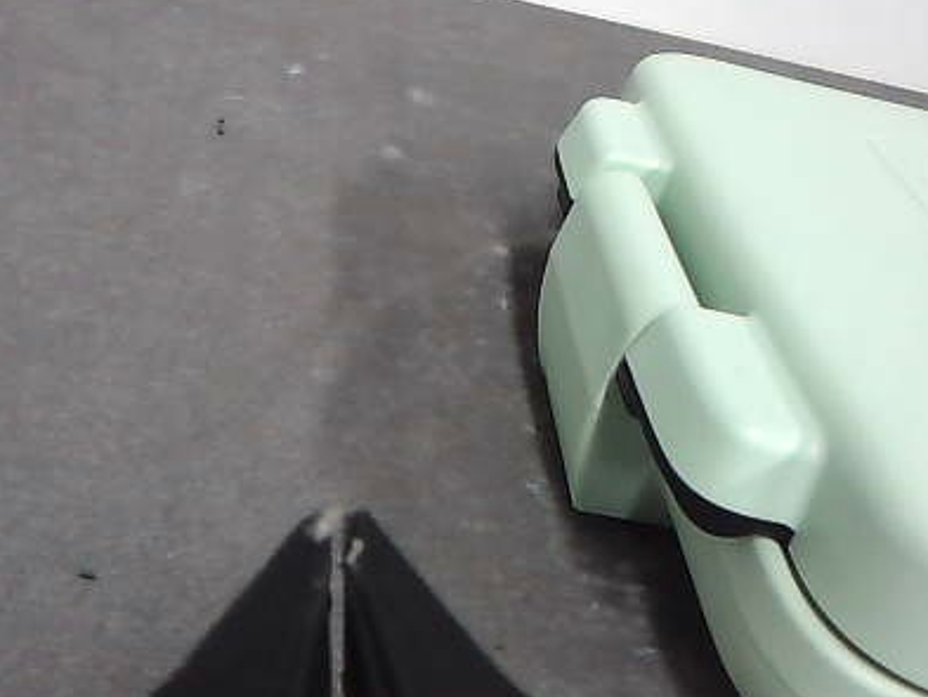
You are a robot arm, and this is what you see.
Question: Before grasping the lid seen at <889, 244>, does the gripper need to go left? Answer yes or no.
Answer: No

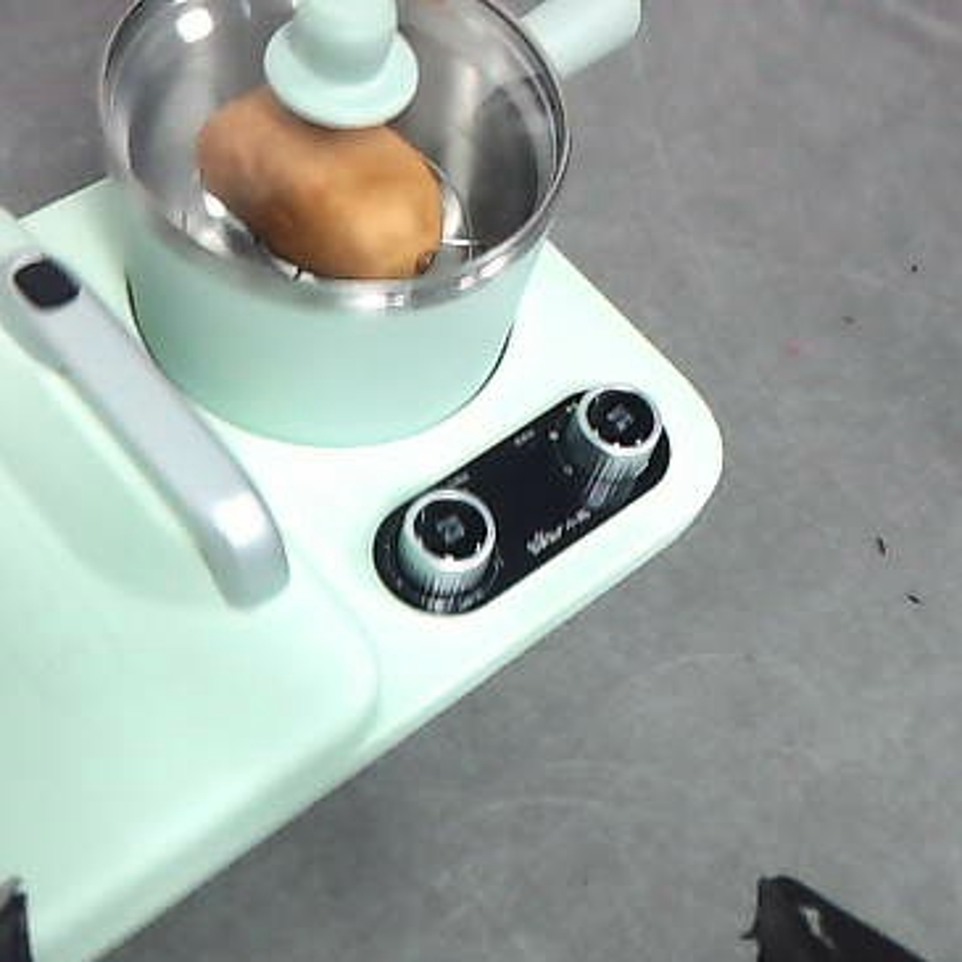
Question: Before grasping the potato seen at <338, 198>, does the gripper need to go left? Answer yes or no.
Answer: Yes

